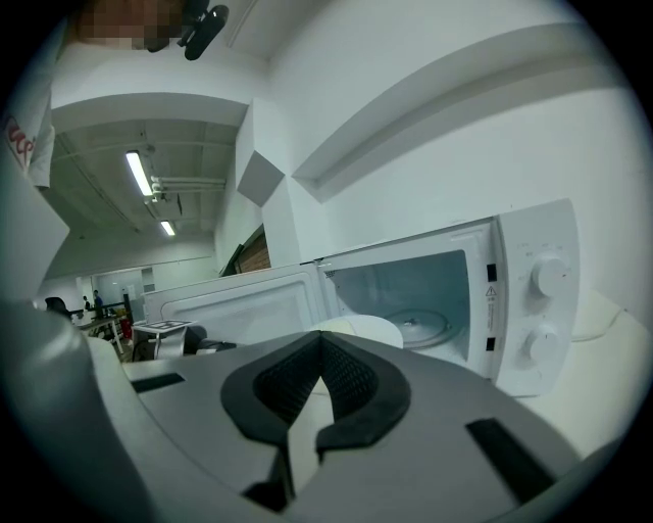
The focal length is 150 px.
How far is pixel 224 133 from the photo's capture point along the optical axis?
68.70 inches

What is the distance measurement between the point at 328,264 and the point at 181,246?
20.802 feet

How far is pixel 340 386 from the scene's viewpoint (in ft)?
0.26

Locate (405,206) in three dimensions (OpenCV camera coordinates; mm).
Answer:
(298, -180, 517)

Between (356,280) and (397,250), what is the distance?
0.860 feet

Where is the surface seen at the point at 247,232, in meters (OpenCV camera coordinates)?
(-0.853, -0.255, 1.586)

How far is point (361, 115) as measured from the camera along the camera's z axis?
17.09 inches

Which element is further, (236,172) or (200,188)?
(200,188)

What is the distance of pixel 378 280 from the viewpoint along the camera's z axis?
0.53 metres

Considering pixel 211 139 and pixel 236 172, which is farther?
pixel 211 139

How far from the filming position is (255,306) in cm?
27.8

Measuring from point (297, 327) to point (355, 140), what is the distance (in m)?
0.73

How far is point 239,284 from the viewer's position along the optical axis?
0.26 metres

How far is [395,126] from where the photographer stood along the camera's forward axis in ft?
1.55

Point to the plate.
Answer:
[368, 330]

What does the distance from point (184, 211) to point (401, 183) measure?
517.5 cm

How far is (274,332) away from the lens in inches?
11.54

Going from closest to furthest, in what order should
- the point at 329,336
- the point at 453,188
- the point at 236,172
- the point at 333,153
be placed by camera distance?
the point at 329,336 → the point at 453,188 → the point at 333,153 → the point at 236,172
